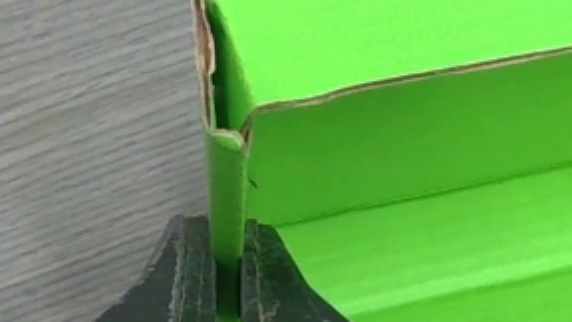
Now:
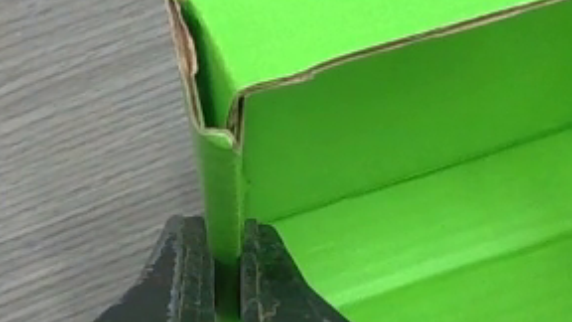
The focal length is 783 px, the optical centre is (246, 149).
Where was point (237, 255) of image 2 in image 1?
on the gripper
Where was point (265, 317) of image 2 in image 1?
on the gripper
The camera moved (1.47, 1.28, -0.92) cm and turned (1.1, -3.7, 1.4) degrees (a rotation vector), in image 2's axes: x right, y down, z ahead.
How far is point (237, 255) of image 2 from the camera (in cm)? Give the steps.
Same point in image 1: it moves with the camera, so can't triangulate
Depth by eye ~ 12.7 cm
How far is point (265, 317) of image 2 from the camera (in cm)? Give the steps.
Same point in image 1: it moves with the camera, so can't triangulate
Depth by eye ~ 9.7 cm
